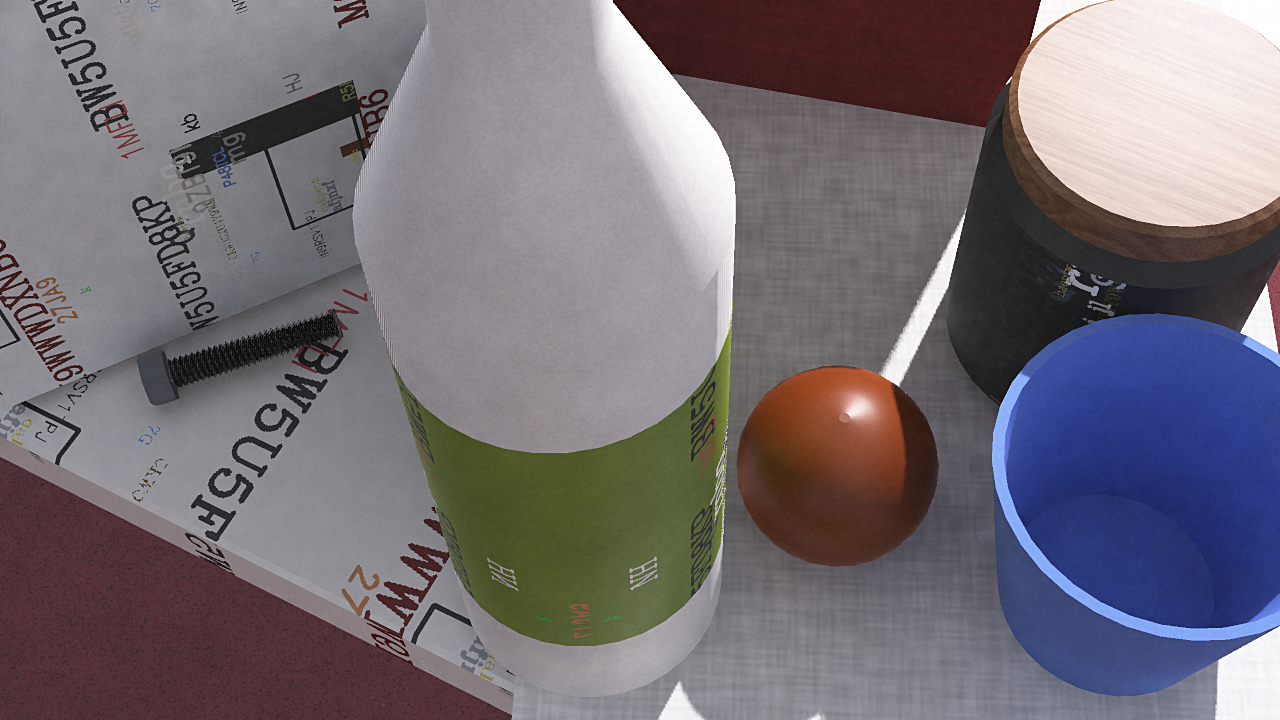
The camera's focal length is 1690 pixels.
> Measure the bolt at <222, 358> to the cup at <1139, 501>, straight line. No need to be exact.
11 inches
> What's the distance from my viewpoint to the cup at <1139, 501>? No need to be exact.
20 inches
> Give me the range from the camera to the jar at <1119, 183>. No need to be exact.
17 inches
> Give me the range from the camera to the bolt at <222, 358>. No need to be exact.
21 inches
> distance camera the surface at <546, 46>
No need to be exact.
11 inches
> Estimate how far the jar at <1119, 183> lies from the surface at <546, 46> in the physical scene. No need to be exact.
8 inches
